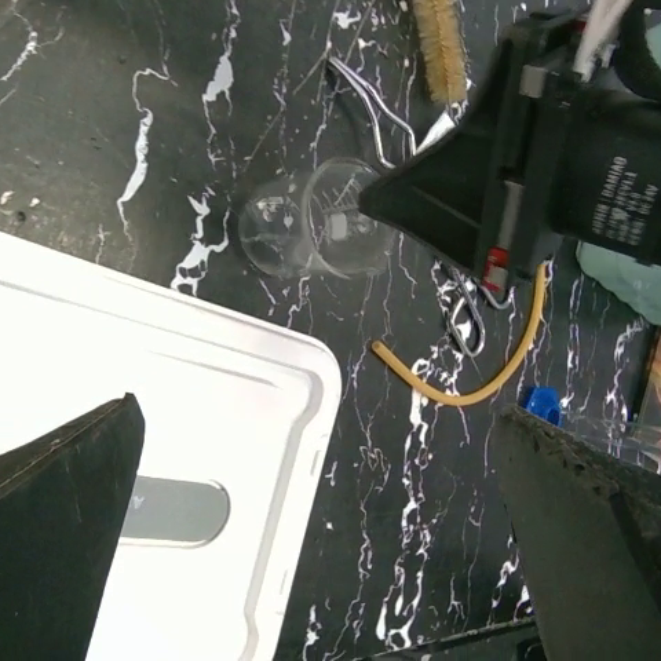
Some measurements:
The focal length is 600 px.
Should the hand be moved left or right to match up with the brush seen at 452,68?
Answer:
Right
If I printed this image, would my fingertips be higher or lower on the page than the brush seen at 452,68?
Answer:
Lower
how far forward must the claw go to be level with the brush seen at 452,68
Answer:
12.2 in
